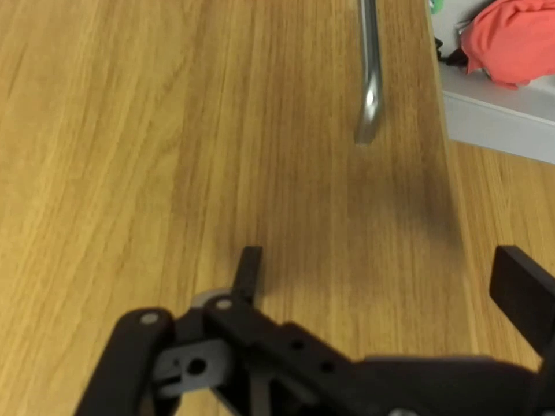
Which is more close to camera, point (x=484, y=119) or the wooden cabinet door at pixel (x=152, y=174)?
wooden cabinet door at pixel (x=152, y=174)
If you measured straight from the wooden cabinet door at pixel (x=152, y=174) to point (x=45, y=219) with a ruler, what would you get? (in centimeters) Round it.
4
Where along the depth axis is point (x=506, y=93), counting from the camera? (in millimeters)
1038
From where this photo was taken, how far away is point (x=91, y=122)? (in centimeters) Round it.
17
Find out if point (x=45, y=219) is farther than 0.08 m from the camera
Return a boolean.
true
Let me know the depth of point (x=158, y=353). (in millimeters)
100
